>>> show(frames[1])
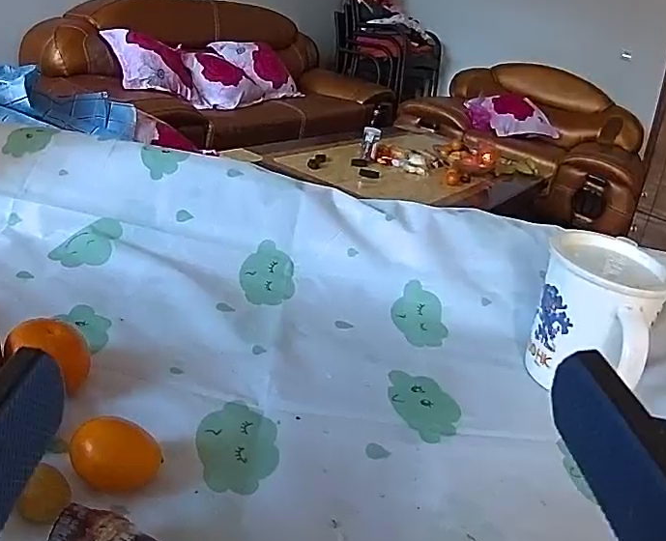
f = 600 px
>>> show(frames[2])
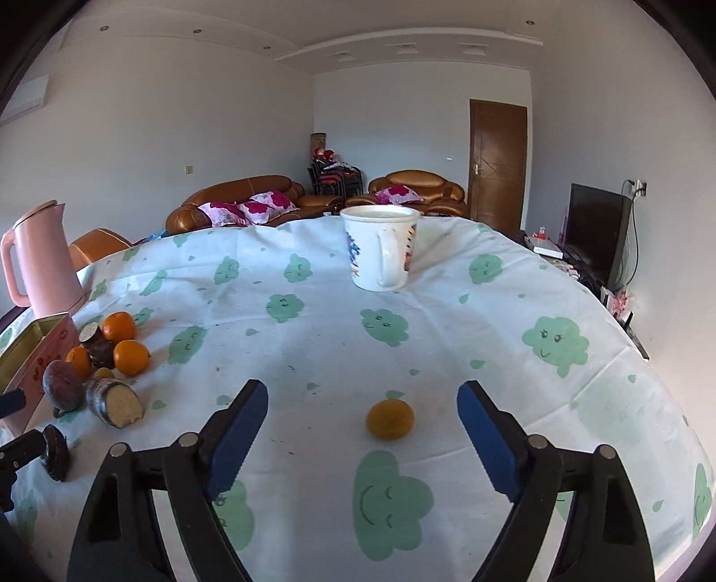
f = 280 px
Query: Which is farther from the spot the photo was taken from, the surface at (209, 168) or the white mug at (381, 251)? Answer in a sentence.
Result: It's the surface at (209, 168).
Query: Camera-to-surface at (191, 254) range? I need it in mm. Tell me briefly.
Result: Close to 415 millimeters.
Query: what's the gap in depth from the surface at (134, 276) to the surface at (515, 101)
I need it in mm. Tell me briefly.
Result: Estimated 2293 millimeters.
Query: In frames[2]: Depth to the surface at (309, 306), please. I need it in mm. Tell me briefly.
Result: 309 millimeters.
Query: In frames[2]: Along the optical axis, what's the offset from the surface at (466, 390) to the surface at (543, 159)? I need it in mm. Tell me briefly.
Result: Estimated 2481 millimeters.
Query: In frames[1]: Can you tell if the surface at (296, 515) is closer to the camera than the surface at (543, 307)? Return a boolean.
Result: true
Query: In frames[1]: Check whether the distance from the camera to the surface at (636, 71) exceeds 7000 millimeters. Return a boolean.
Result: false
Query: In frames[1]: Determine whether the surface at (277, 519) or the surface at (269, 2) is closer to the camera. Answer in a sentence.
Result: The surface at (277, 519) is closer.
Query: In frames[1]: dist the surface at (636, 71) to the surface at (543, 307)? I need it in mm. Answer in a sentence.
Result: My estimate is 4039 millimeters.
